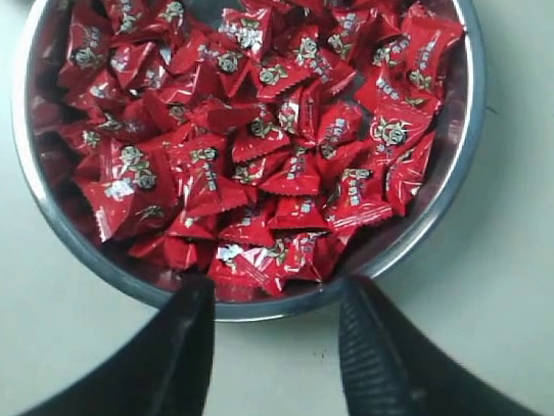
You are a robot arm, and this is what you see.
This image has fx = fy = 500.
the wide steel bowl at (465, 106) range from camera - 9 in
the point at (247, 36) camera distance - 10 in
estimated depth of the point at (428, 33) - 10 in
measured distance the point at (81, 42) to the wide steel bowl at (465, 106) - 8 in
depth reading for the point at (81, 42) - 11 in
